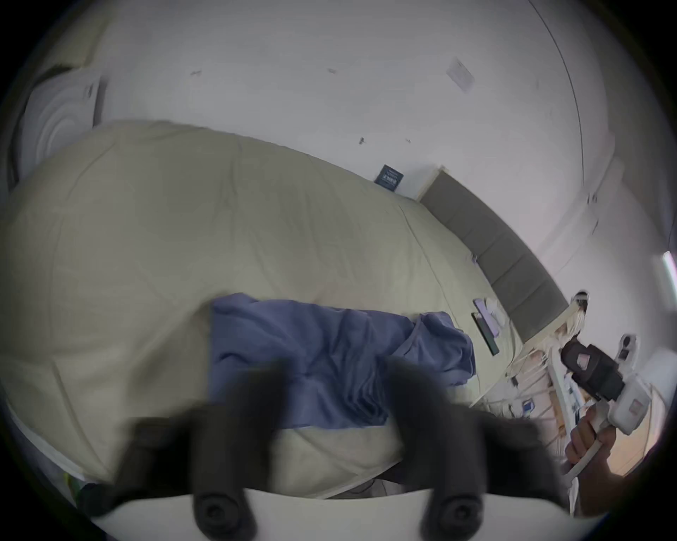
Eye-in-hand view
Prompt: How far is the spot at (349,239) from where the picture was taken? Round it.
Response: 47 cm, roughly.

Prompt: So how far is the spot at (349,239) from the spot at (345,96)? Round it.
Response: Estimated: 88 cm.

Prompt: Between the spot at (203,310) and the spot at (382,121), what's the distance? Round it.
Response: The distance is about 122 cm.

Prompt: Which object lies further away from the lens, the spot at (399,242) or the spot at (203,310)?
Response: The spot at (399,242) is the more distant one.

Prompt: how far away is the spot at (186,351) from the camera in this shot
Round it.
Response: Roughly 16 cm.

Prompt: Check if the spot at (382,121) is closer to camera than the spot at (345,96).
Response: No.

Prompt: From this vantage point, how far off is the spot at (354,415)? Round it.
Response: Looks like 19 cm.

